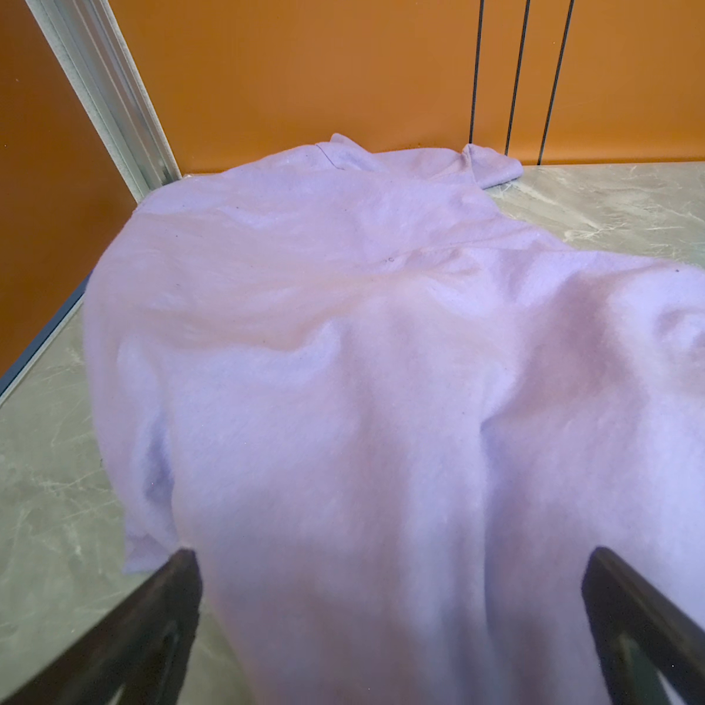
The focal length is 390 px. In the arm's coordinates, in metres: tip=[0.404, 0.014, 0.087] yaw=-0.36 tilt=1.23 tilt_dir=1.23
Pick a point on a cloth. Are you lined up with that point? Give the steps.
Cloth: pixel (395, 366)
Spot straight below the gripper: (397, 602)
Gap right in the image ~ 0.000 m
Gap up in the image ~ 0.072 m
Image right, in the arm's axes = (cos(yaw), sin(yaw)) = (cos(-0.36), sin(-0.36)) = (0.936, -0.352)
Image up, in the arm's axes = (-sin(yaw), cos(yaw)) = (0.352, 0.936)
Move = gap right * image right + gap up * image up = 0.000 * (0.936, -0.352) + 0.072 * (0.352, 0.936) = (0.025, 0.067) m
Target = tip + move = (0.404, 0.014) + (0.025, 0.067) = (0.429, 0.081) m
Length of the move = sqrt(0.025**2 + 0.067**2) = 0.072 m
Lined up (within 0.02 m)? 0.072 >= 0.02, so no
